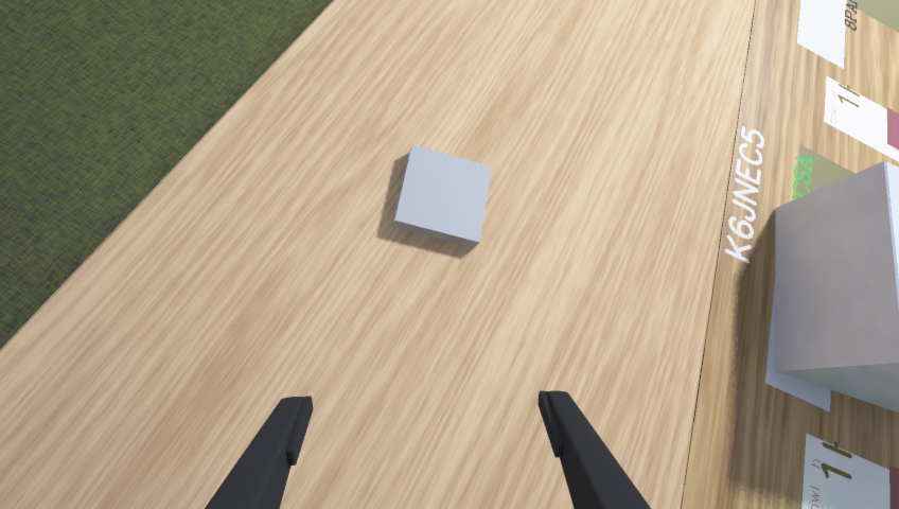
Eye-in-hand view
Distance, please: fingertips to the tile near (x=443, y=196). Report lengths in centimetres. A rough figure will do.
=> roughly 15 cm
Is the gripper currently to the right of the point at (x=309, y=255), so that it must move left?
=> yes
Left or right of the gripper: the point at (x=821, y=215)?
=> right
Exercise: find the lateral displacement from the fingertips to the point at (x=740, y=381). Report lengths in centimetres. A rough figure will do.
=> right 18 cm
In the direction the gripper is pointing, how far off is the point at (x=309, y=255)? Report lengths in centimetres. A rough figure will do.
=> roughly 13 cm
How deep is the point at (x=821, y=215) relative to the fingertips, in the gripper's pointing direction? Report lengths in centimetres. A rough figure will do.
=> roughly 17 cm
